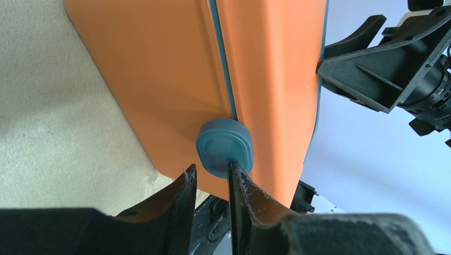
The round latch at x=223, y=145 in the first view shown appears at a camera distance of 147 mm.
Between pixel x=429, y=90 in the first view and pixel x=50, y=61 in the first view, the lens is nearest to pixel x=50, y=61 in the first view.
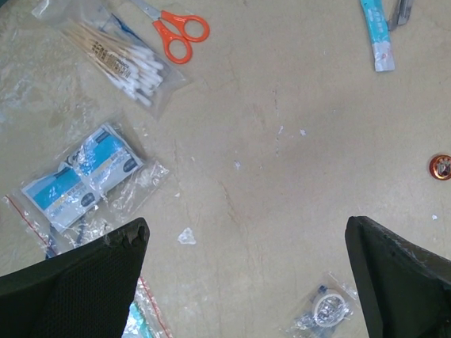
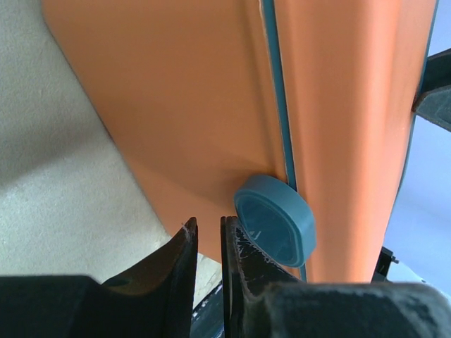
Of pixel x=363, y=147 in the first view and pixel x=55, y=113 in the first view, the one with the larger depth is pixel x=363, y=147 in the first view.
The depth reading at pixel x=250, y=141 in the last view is 129 mm.
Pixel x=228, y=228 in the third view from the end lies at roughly 470 mm from the camera.
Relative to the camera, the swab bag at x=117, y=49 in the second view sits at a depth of 323 mm.
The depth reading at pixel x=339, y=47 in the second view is 322 mm.
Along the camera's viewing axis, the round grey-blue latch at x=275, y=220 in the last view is 132 mm out.
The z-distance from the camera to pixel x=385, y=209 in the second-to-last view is 329 mm.
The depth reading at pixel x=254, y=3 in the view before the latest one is 323 mm.
